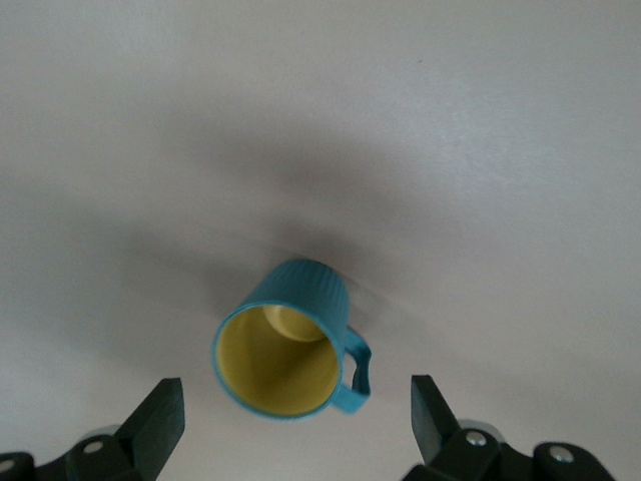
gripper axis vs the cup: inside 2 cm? No
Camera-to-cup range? 31.4 cm
